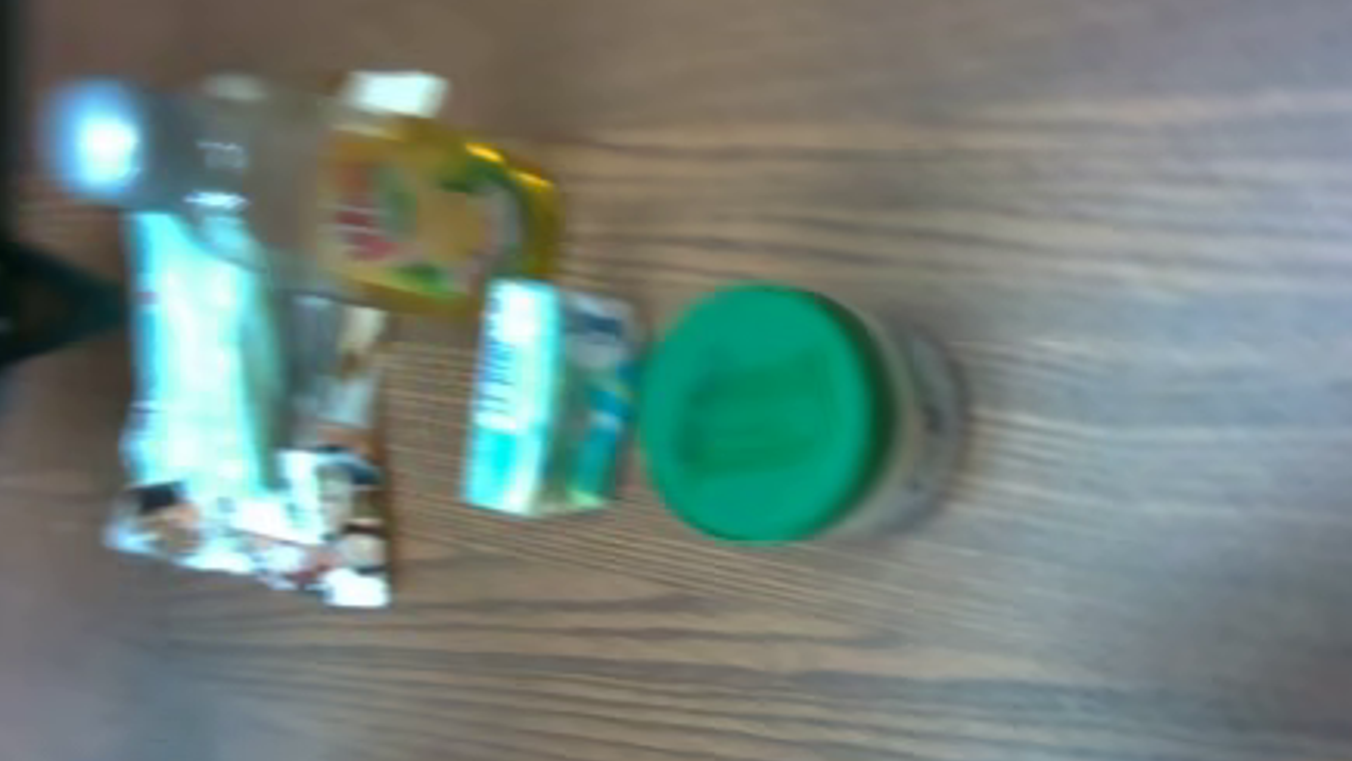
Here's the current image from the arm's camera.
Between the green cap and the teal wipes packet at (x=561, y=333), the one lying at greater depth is the teal wipes packet.
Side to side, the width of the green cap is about 6.6 centimetres.
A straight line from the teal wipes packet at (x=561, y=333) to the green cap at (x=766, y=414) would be 10.3 centimetres long.
